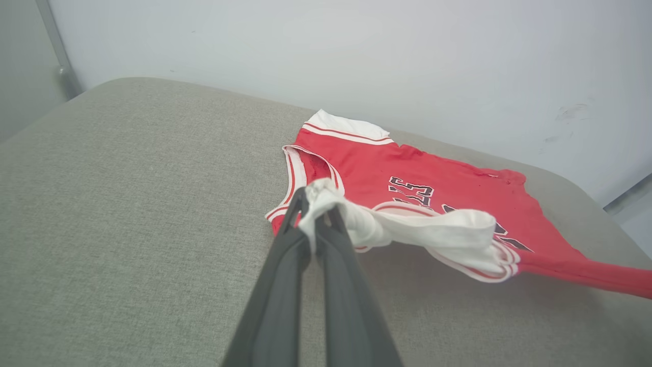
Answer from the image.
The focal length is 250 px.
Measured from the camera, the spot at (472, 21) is 55.9 centimeters away.
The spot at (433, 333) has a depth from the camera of 24.1 centimeters.
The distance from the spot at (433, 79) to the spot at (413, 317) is 59.3 centimeters.
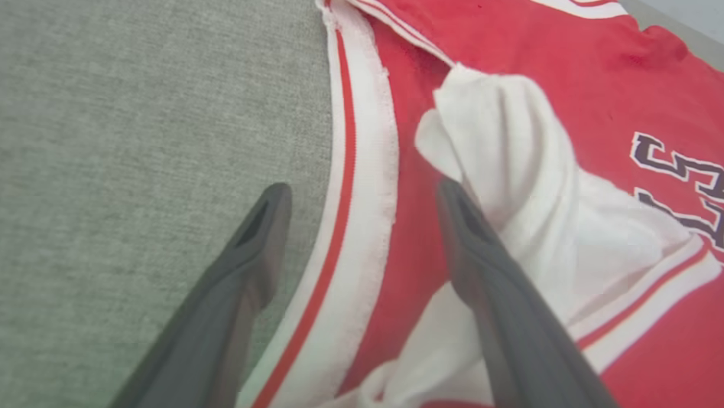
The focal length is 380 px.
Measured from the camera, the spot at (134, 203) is 10.7 centimeters away.
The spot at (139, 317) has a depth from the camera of 9.8 centimeters.
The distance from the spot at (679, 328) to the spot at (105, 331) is 18.1 centimeters.
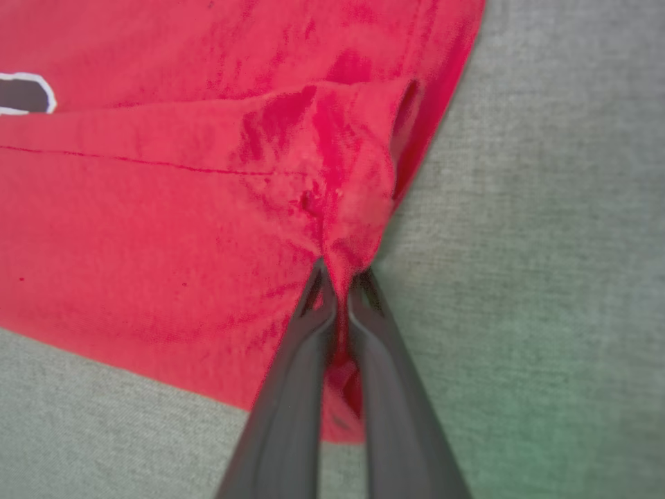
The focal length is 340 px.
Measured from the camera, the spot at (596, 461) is 8.2 centimeters away.
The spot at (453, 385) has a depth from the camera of 9.0 centimeters.
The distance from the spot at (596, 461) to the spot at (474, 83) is 10.2 centimeters.
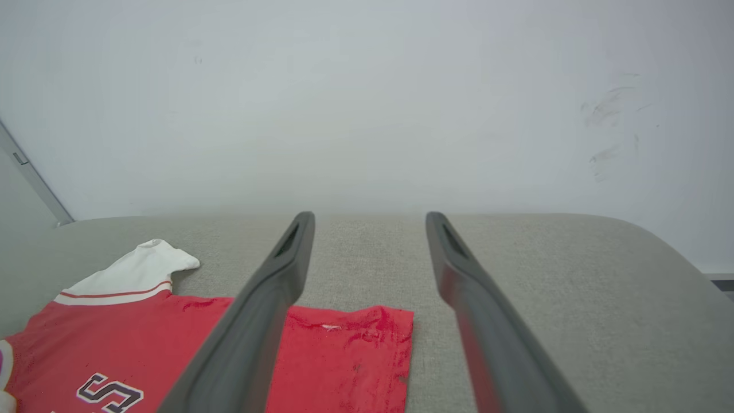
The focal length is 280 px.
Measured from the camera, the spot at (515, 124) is 51.2 centimeters away.
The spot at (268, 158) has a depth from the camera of 61.8 centimeters.
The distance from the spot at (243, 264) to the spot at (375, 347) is 21.3 centimeters.
